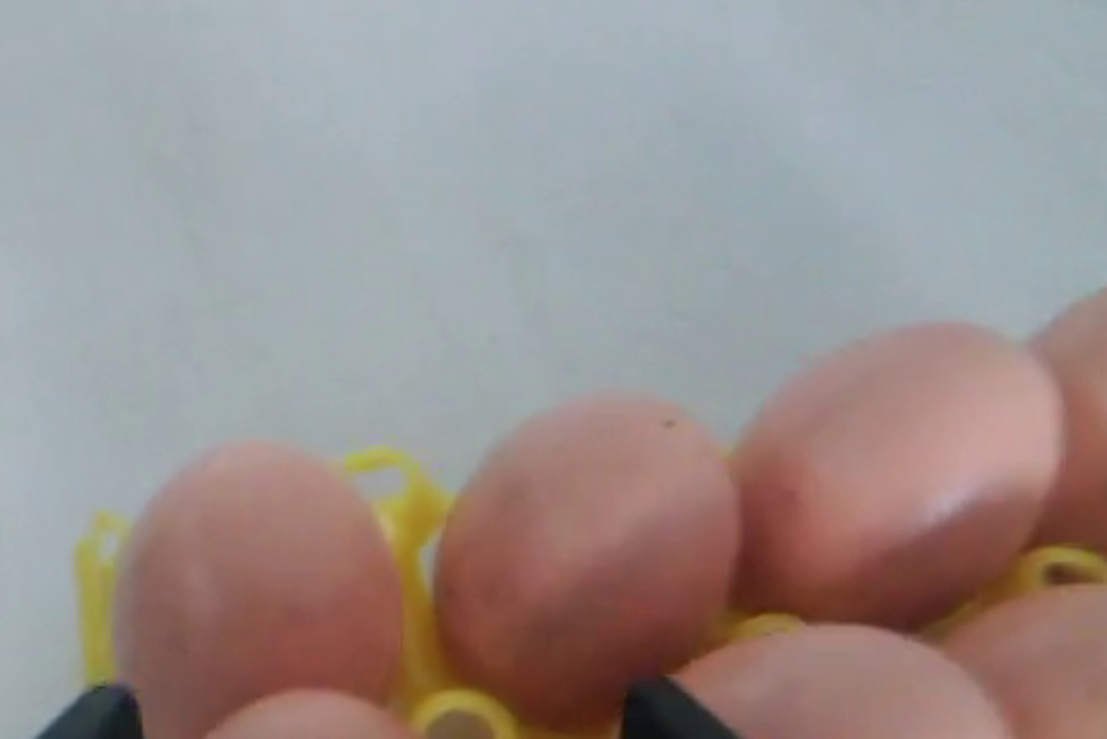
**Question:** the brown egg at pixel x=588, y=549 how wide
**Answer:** About 1.6 inches across.

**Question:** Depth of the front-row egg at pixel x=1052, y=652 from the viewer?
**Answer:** Depth: 6.1 inches.

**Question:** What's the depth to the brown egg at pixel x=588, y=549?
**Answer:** Around 6.3 inches.

